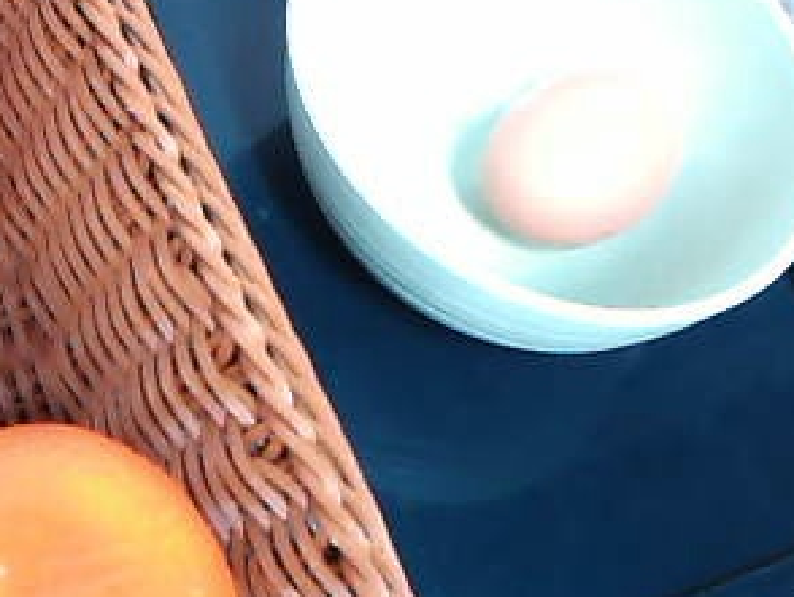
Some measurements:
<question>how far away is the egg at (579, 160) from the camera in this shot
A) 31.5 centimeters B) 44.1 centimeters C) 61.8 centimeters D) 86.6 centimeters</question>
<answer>A)</answer>
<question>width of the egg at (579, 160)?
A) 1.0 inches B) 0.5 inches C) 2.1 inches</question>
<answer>C)</answer>
